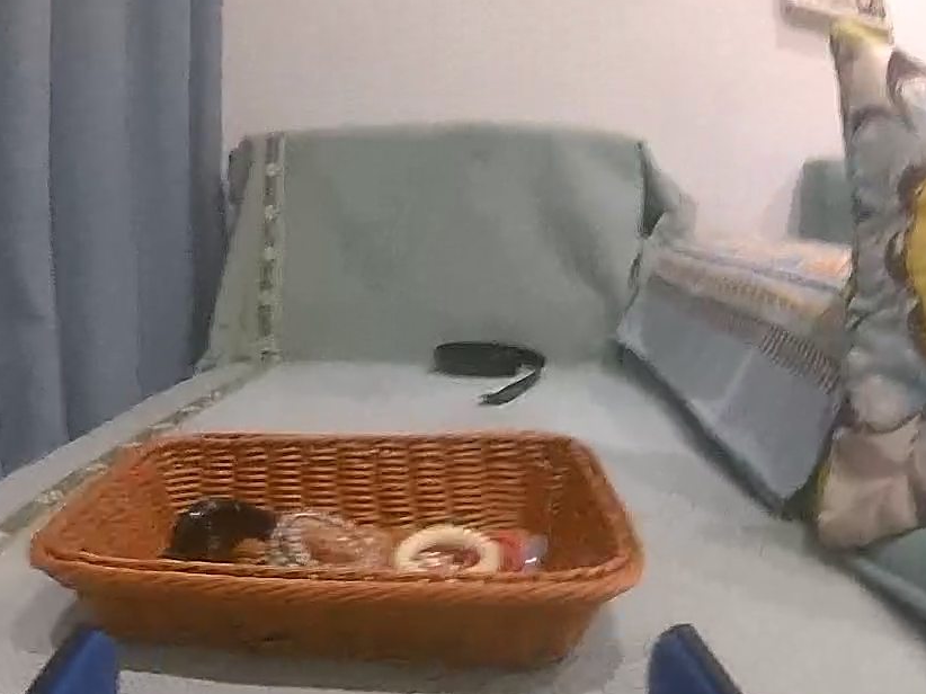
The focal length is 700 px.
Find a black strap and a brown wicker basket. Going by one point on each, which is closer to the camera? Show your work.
Black strap: at (475, 362), depth ≈ 110.3 cm
Brown wicker basket: at (525, 625), depth ≈ 28.6 cm
Depths: 28.6 < 110.3
Answer: brown wicker basket
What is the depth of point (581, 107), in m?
1.26
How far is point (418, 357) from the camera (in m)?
1.20
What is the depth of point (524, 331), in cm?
117.8
